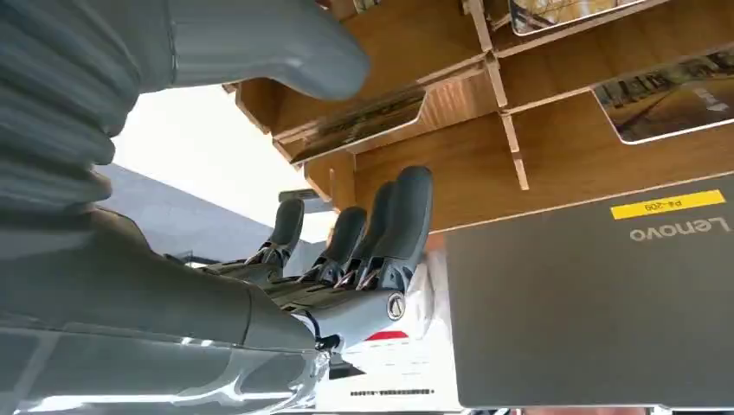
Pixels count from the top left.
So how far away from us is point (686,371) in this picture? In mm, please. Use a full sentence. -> Point (686,371) appears at a camera distance of 236 millimeters.
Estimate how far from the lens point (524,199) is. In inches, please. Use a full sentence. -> The camera sees point (524,199) at a depth of 7.5 inches.
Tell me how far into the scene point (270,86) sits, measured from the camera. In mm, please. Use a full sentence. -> The distance from the camera to point (270,86) is 186 millimeters.
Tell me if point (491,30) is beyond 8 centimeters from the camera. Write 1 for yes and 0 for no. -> 1
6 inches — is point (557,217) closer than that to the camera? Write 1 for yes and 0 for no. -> 0
